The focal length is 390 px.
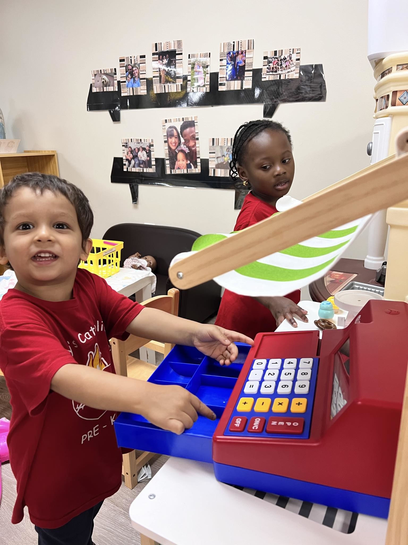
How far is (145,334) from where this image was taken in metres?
0.87

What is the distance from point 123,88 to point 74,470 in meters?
2.60

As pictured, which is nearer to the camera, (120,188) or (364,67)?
(364,67)

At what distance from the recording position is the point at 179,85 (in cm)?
253

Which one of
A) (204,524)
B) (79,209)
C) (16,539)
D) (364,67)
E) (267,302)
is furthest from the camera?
(364,67)

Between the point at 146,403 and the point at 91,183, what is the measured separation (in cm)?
286

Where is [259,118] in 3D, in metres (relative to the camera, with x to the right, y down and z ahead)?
(0.33, -0.93, 2.34)

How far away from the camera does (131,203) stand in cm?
297

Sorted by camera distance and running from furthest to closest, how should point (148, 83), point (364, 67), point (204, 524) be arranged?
1. point (148, 83)
2. point (364, 67)
3. point (204, 524)

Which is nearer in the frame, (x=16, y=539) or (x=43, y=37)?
(x=16, y=539)

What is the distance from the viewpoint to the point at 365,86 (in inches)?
78.8

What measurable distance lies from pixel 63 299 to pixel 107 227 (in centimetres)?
245

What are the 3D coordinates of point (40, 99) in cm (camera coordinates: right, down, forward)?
(-132, -140, 314)

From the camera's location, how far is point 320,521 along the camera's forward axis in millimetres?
431

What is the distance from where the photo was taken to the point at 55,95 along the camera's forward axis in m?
3.05

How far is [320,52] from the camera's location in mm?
2064

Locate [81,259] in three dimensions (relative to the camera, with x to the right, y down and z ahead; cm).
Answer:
(-27, -3, 87)

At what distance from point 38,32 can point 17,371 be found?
3.23m

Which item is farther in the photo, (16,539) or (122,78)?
(122,78)

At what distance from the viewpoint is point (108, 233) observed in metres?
3.04

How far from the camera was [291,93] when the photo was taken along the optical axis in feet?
7.20

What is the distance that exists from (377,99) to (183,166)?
1796 mm

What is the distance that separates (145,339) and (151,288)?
2.52 ft
